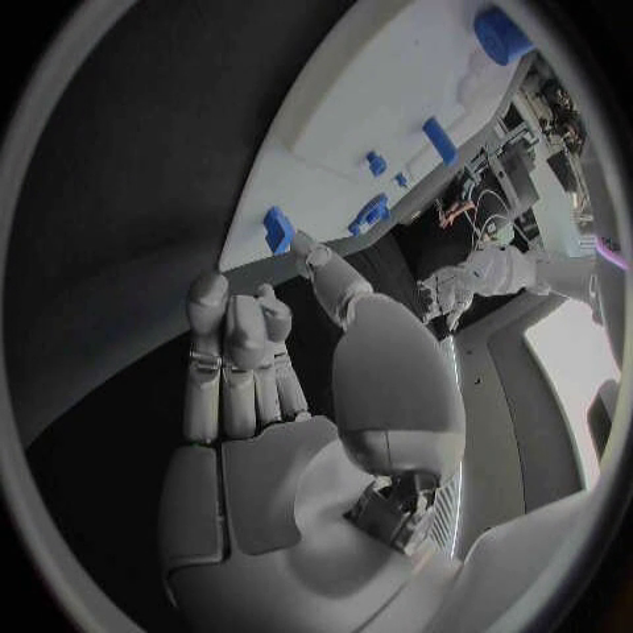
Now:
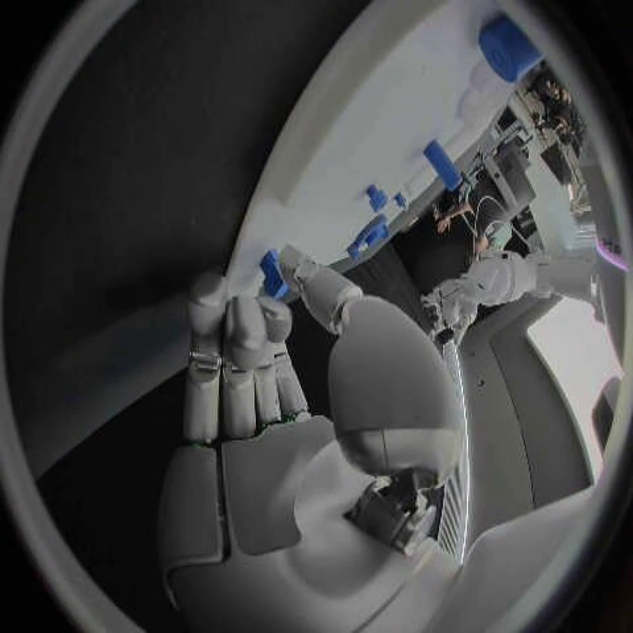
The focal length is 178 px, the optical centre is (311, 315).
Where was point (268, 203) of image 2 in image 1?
[275, 151]
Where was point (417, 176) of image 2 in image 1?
[418, 156]
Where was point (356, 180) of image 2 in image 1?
[359, 140]
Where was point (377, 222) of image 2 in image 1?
[379, 200]
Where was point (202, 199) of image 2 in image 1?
[215, 140]
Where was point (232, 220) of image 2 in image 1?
[240, 168]
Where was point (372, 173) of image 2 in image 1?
[373, 138]
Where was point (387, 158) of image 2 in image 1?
[387, 126]
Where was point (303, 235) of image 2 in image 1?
[306, 198]
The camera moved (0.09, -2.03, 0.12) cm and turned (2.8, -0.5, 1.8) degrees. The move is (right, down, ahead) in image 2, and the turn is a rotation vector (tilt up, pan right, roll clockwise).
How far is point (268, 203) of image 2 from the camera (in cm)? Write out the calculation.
Same point in image 1: (275, 151)
Lens distortion: too large to triangulate
Estimated depth ≈ 8.5 cm
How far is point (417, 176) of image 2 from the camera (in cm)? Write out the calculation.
Same point in image 1: (418, 156)
Lens distortion: too large to triangulate
Estimated depth ≈ 18.7 cm
